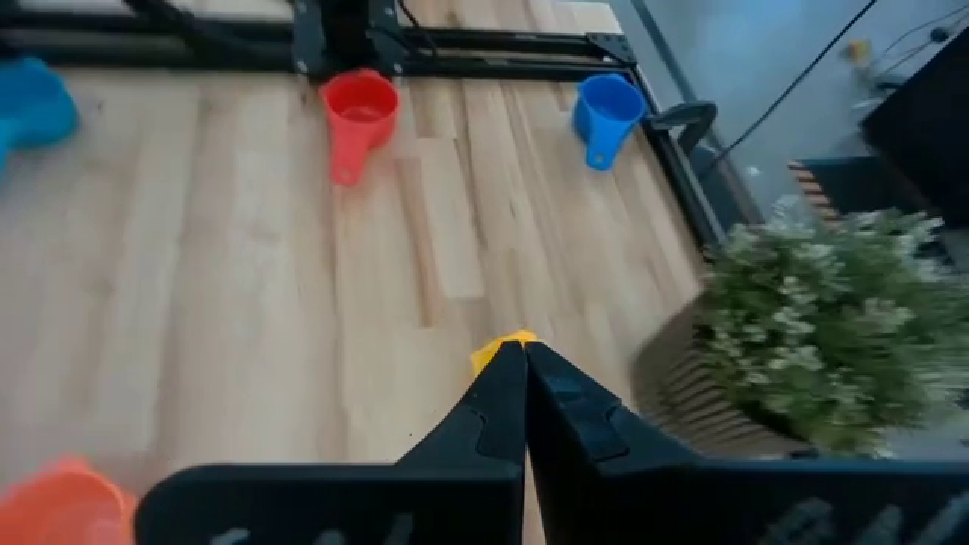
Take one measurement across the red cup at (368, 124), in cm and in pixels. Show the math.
Actual size ~ 6.4 cm
Edges: (331, 130), (394, 121)
Apparent size = sqrt((394 - 331)**2 + (130 - 121)**2) = 64 px
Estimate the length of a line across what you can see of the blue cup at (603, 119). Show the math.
Actual size ~ 7.2 cm
Edges: (577, 102), (628, 135)
Apparent size = sqrt((628 - 577)**2 + (135 - 102)**2) = 61 px
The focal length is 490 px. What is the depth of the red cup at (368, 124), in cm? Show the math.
Depth = focal length * actual size / apparent size = 490 * 6.4 / 64 = 49.0 cm
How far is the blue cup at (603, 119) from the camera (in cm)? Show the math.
Depth = focal length * actual size / apparent size = 490 * 7.2 / 61 = 57.8 cm
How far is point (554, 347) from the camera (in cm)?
45.8
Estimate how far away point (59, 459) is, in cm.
34.4
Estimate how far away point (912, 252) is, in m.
0.27
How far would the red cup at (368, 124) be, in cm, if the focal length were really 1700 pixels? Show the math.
Depth = focal length * actual size / apparent size = 1700 * 6.4 / 64 = 170.0 cm
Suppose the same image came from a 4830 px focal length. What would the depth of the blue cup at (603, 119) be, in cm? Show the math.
Depth = focal length * actual size / apparent size = 4830 * 7.2 / 61 = 570.1 cm
